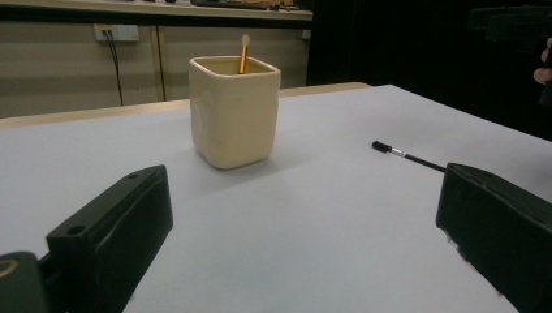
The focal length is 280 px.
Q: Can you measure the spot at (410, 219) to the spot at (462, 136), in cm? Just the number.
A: 28.7
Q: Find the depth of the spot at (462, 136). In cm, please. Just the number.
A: 48.0
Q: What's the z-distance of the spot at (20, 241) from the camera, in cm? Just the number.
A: 21.7
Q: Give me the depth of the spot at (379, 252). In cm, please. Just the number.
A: 24.2
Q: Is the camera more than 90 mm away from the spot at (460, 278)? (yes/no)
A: Yes.
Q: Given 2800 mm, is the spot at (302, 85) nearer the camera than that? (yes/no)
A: Yes.
